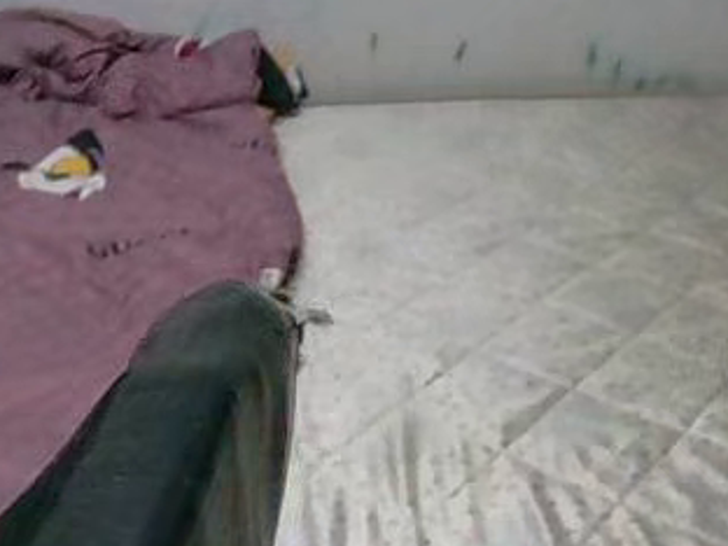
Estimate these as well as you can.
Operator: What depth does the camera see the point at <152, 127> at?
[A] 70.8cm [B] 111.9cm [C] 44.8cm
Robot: B
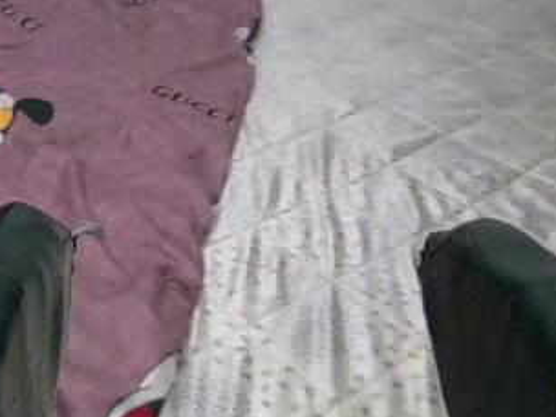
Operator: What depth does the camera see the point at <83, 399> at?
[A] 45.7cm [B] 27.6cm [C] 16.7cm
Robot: A
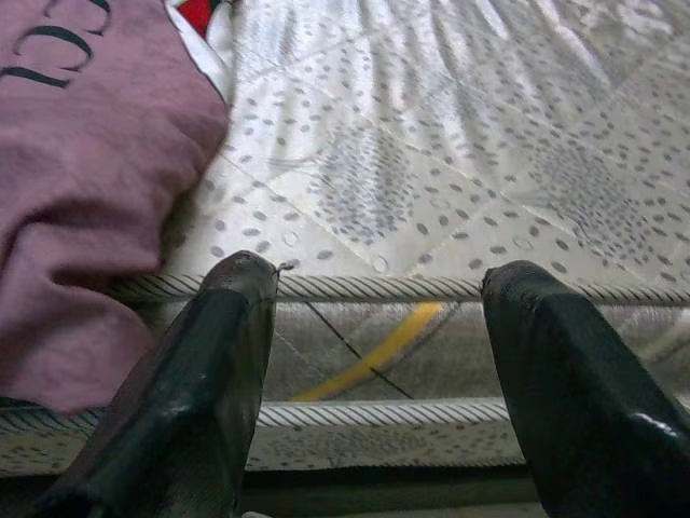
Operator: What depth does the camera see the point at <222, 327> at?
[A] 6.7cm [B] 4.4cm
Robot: A
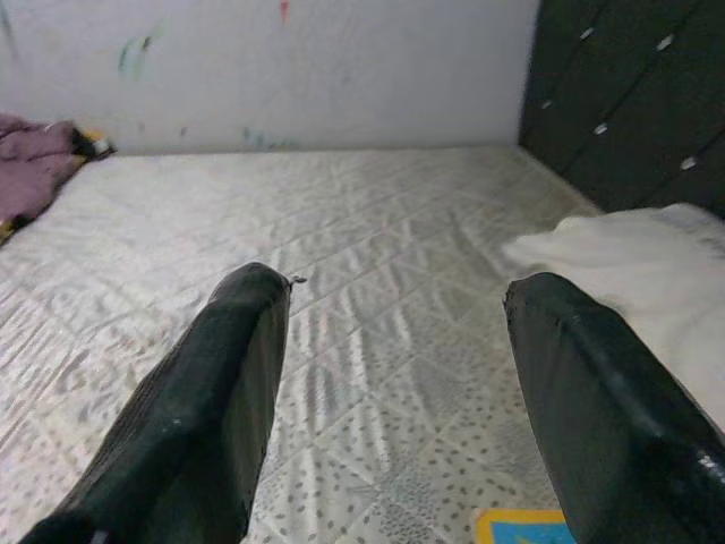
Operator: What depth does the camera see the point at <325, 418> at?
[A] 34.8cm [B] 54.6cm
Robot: B
